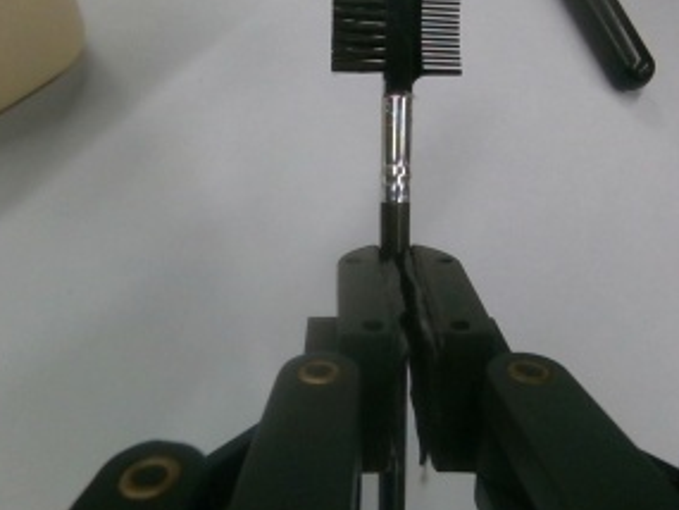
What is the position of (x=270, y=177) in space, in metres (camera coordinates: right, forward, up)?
(-0.024, 0.177, 0.026)

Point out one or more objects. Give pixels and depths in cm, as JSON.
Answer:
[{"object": "handle", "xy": [394, 160], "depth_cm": 8.8}]

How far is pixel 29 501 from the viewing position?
0.13m

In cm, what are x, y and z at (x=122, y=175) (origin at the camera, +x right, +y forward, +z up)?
(-7.0, 16.8, 2.6)

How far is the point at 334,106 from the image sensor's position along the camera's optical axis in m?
0.19

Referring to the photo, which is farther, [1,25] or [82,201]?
[82,201]

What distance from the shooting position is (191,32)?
0.19 metres

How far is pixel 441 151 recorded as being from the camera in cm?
19.3

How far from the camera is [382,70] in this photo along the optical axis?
0.09m

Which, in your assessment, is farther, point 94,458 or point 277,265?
point 277,265

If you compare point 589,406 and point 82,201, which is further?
point 82,201

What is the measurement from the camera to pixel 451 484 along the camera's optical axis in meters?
0.15

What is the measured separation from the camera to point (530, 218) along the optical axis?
0.623ft

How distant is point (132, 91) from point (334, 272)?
9.5 centimetres

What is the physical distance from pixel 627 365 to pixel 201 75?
0.596 feet

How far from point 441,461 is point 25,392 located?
119 mm

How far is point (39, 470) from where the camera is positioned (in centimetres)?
13.5
